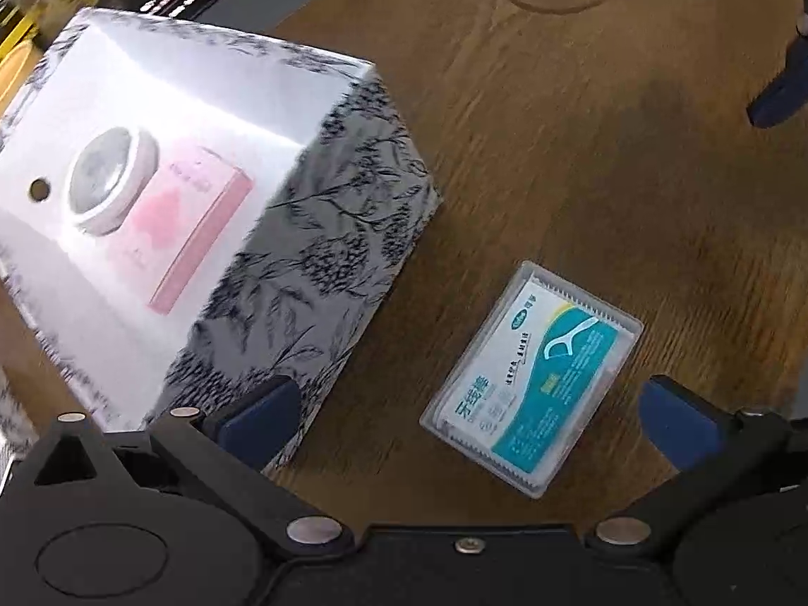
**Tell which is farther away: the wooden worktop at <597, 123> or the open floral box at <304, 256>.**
the wooden worktop

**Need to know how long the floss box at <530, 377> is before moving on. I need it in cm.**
7.9 cm

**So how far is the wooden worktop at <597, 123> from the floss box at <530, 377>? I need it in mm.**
138 mm

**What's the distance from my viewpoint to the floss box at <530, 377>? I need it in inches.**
7.6 in

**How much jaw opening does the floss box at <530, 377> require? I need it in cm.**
5.5 cm

